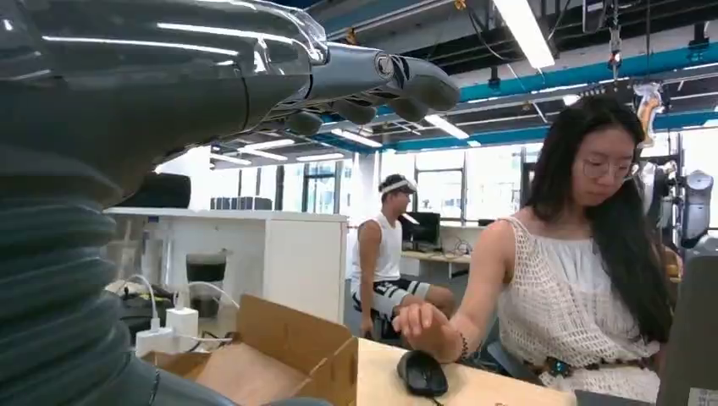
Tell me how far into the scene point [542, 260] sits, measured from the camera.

around 783 mm

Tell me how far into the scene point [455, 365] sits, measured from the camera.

around 652 mm

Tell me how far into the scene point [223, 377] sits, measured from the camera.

around 382 mm

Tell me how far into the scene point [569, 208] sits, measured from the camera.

around 784 mm

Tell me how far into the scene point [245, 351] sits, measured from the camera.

around 420 mm

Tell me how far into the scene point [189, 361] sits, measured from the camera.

around 409 mm

